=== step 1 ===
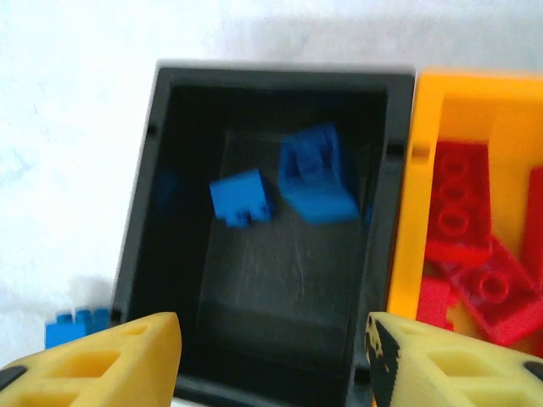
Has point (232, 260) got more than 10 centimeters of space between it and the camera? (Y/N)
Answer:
Y
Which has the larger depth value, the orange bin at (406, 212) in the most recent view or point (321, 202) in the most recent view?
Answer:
Point (321, 202) in the most recent view
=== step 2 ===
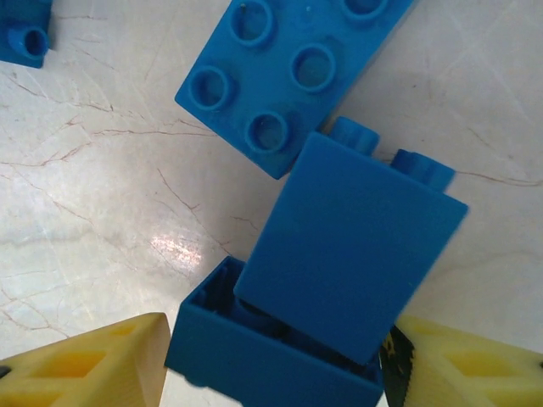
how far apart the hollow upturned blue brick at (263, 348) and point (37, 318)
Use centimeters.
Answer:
10.7 centimeters
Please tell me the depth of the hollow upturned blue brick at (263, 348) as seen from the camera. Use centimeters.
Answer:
7.3 centimeters
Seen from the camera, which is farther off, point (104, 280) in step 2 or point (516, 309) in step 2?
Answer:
Point (104, 280) in step 2
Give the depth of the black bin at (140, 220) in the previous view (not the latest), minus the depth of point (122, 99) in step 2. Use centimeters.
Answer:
5.5 centimeters
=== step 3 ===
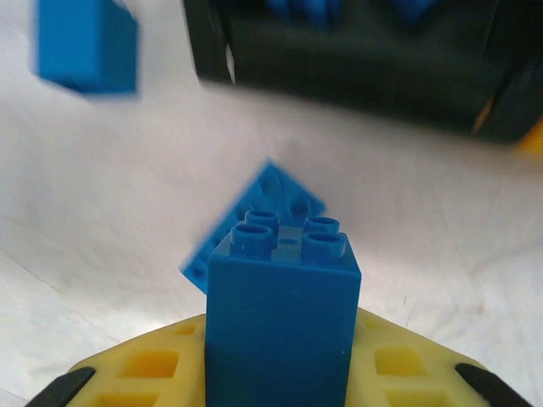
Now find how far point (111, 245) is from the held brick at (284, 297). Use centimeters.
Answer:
13.5 centimeters
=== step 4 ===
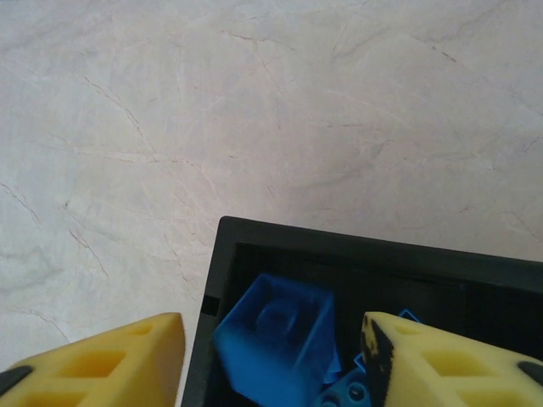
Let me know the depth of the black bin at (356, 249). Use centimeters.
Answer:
11.8 centimeters
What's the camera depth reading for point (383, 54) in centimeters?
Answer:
21.2 centimeters
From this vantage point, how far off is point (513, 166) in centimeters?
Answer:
17.8 centimeters
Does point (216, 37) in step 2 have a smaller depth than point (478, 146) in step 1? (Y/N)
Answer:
Y
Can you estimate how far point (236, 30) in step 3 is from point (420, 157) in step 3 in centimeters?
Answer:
9.3 centimeters
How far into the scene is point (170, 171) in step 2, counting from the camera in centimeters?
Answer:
10.4 centimeters
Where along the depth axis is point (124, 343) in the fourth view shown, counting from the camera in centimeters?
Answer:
7.2 centimeters
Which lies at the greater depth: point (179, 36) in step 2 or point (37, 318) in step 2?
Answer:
Point (37, 318) in step 2
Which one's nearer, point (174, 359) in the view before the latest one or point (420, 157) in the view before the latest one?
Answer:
Point (174, 359) in the view before the latest one
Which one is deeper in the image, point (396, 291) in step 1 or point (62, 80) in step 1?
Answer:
Point (62, 80) in step 1
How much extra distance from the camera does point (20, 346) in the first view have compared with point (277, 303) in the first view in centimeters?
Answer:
4.5 centimeters
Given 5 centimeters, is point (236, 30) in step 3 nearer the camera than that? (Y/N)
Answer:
N
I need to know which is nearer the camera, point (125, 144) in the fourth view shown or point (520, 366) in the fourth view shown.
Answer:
Point (520, 366) in the fourth view shown
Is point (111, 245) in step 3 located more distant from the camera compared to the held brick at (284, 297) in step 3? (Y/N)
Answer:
Y
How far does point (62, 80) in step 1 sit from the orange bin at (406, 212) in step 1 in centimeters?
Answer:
29.2 centimeters
